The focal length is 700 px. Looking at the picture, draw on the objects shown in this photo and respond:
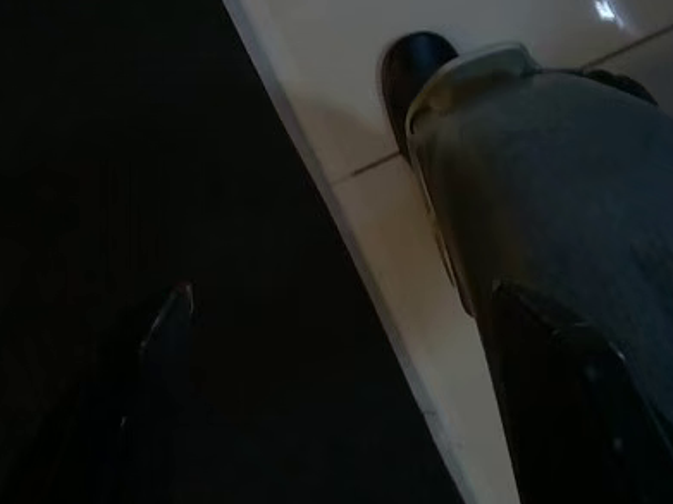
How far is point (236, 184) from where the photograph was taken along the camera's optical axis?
57.5 cm

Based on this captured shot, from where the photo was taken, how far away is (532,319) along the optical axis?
98 mm

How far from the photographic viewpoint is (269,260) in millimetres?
586

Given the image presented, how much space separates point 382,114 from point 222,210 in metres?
0.154

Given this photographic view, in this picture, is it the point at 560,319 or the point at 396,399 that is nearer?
the point at 560,319

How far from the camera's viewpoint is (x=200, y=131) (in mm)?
567

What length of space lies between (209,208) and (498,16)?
0.280 meters

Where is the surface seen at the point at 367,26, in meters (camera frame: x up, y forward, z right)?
(0.181, 0.558, 0.024)

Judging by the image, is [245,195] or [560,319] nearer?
[560,319]

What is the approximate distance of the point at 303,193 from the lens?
22.79 inches

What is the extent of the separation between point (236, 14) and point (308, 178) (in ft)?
0.469

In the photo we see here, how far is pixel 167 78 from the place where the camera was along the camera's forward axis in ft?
1.834

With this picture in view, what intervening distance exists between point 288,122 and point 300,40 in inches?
2.61

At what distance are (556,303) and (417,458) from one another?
547mm

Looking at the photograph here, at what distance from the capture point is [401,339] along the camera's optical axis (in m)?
0.604

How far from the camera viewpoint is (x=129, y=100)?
0.561 meters

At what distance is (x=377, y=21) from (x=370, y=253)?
18.9 cm

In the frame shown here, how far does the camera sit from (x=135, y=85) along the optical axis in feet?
1.836

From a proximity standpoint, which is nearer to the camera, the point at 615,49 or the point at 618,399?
the point at 618,399

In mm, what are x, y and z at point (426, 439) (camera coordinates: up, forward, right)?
(-163, 616, 77)

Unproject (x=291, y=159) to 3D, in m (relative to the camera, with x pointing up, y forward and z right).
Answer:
(0.077, 0.574, -0.037)
